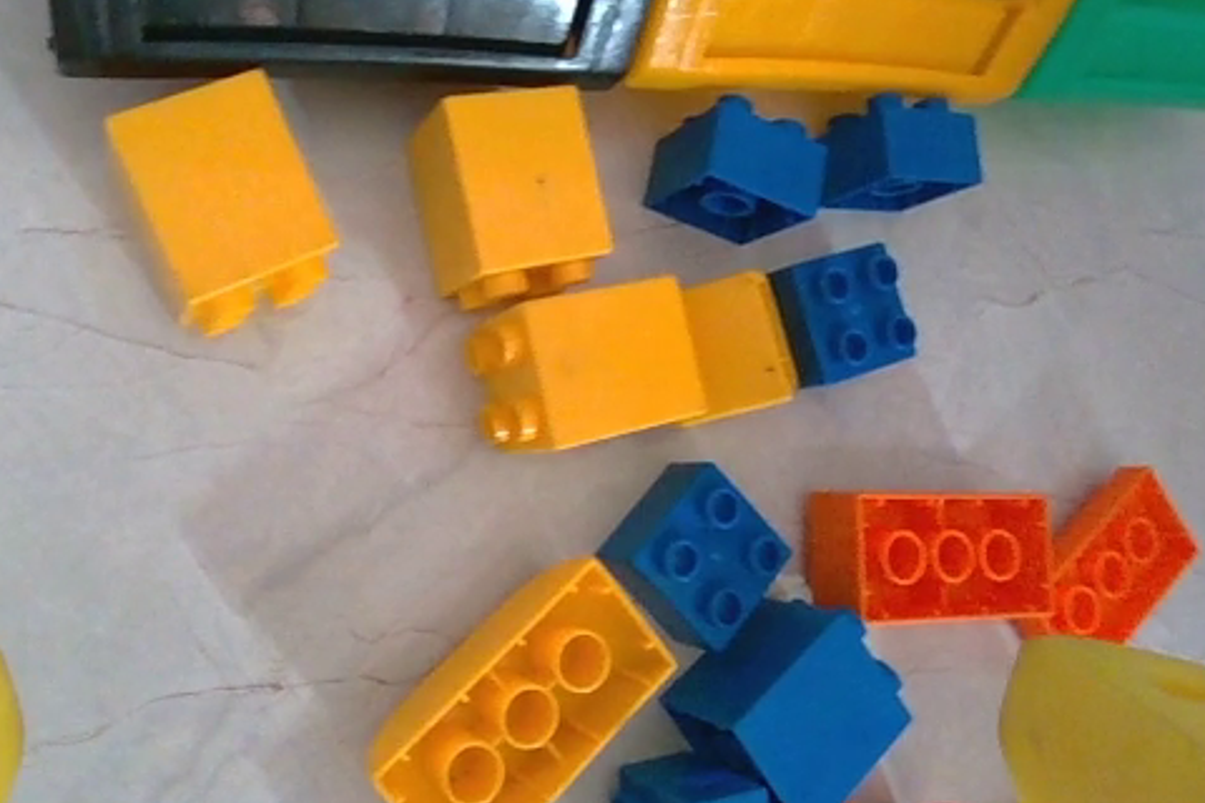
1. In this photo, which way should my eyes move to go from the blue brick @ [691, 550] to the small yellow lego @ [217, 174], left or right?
Left.
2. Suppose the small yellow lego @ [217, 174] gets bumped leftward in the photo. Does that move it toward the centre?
No.
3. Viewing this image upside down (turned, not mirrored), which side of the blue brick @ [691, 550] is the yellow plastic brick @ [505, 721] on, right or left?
Right.
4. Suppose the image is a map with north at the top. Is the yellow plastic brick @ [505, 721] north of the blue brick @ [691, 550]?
No.
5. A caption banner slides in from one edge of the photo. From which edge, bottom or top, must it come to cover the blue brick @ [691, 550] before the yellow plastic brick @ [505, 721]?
Top.
